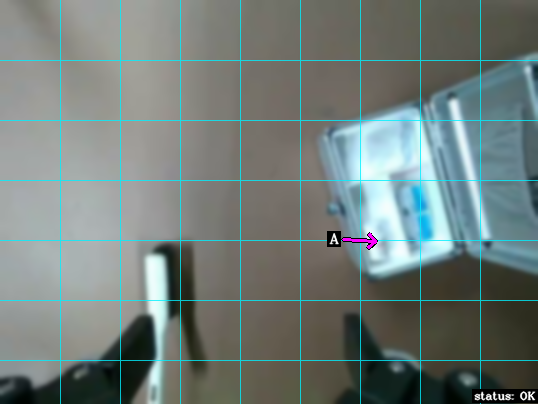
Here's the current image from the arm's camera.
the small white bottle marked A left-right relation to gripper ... right
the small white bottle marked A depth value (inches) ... 20.1
